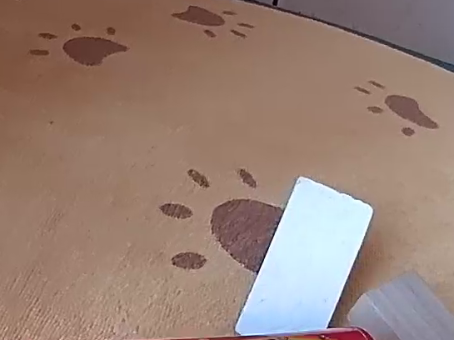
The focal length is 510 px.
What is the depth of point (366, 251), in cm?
21.7
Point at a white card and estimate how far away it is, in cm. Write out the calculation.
Pixel: (322, 228)
Opposite edges: (266, 253), (343, 285)
Span in pixels = sqrt((343 - 266)^2 + (285 - 253)^2) = 83 px
Actual span: about 2.9 cm
Depth = focal length * actual span / span in pixels = 510 * 2.9 / 83 = 17.8 cm
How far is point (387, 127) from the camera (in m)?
0.30
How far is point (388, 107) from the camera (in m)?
0.33
